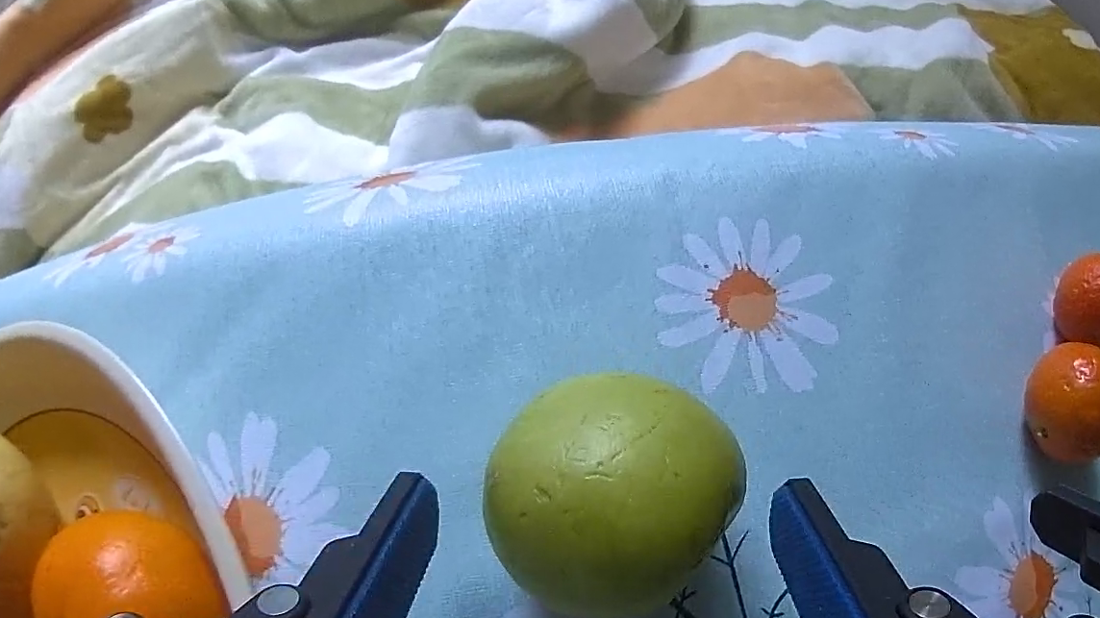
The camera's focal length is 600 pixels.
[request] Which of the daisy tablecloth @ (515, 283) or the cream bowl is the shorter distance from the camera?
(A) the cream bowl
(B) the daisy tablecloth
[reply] (A)
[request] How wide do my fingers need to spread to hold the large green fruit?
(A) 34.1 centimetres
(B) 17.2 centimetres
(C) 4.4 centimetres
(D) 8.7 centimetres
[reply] (C)
